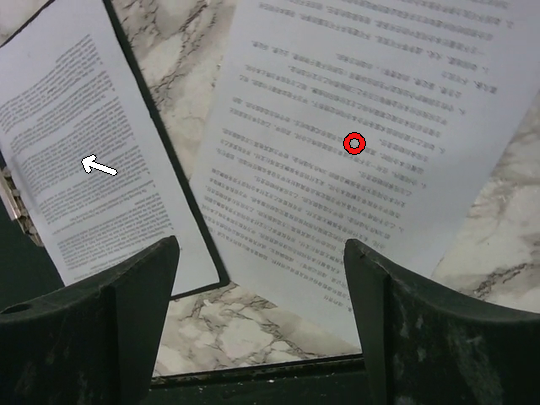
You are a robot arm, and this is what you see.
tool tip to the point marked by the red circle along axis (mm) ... 107
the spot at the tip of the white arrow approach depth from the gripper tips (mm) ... 168
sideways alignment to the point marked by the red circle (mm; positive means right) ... 66
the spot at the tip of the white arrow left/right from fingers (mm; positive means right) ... -184
